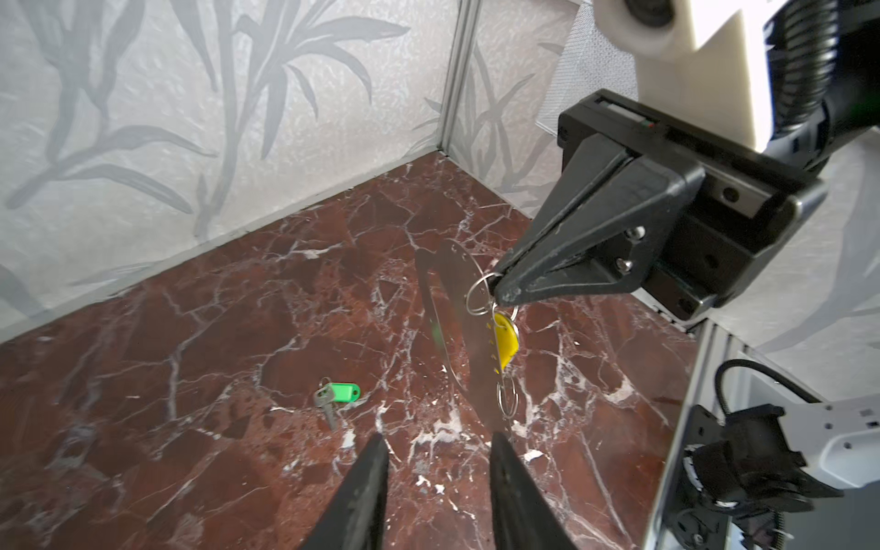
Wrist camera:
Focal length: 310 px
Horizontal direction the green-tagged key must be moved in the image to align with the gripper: right.
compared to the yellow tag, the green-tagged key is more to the left in this shot.
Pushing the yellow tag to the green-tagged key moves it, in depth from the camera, farther
